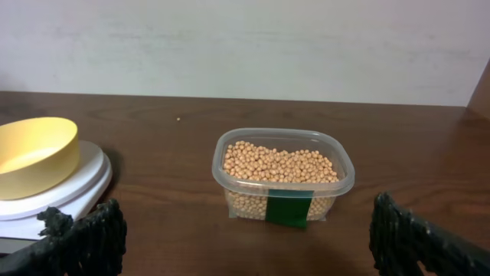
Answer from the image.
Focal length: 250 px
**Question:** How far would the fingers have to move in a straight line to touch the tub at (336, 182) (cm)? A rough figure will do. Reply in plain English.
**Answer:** 19 cm.

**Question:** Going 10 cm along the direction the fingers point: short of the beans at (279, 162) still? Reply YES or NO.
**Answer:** YES

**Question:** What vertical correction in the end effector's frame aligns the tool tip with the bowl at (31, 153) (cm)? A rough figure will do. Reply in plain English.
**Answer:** For the arm to point straight at the bowl at (31, 153), its up/down shift in the gripper's frame is 8 cm down.

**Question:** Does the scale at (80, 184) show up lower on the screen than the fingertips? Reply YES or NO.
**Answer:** NO.

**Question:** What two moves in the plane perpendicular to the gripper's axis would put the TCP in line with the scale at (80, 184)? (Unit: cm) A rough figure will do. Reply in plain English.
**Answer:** The in-plane displacement from the gripper axis to the scale at (80, 184) amounts to 20 cm left and 10 cm down.

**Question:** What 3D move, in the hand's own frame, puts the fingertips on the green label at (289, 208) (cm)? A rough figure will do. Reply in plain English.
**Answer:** The gripper should go 5 cm right, 11 cm down and 14 cm forward.

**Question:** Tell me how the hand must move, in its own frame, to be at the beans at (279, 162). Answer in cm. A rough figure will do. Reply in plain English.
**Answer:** In the end effector's own frame, reaching the beans at (279, 162) takes a move of 5 cm right, 9 cm down and 20 cm forward.

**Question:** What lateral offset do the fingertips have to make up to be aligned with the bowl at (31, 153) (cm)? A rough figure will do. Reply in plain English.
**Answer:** Just about 28 cm left.

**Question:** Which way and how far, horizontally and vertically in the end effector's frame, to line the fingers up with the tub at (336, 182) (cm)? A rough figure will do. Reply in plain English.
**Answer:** The alignment correction needed for the tub at (336, 182) in the end effector's frame is 10 cm right and 8 cm down.

